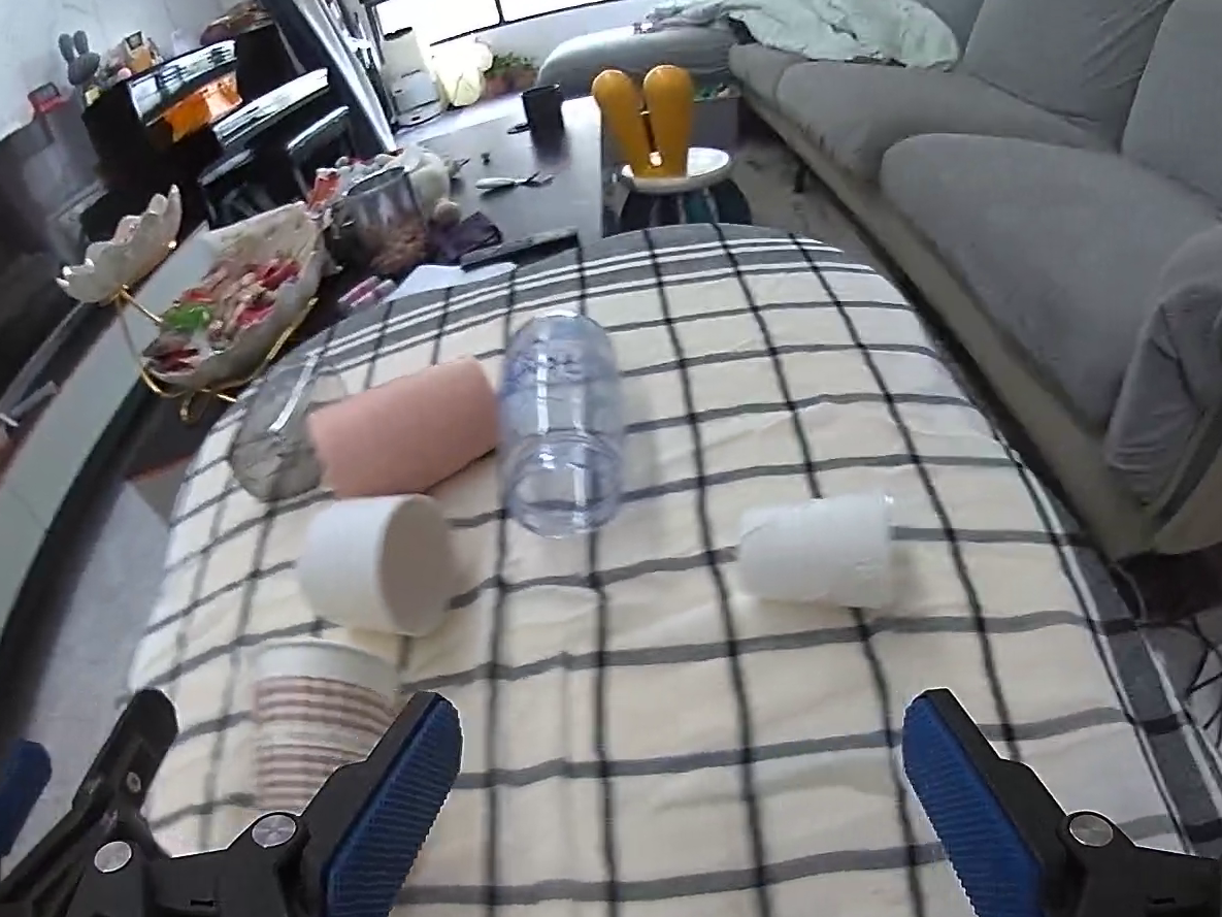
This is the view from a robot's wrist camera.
How long is the small white cup located at (822, 557) please, in centimetres? Answer in JSON.
Answer:
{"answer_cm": 6.6}
Determine the physical width of the small white cup located at (822, 557). Answer in centimetres. Answer in JSON.
Answer:
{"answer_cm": 4.4}
Check which of the small white cup located at (822, 557) and the grey sofa located at (1136, 160) is farther from the camera. Answer in JSON.
Answer:
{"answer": "grey sofa"}
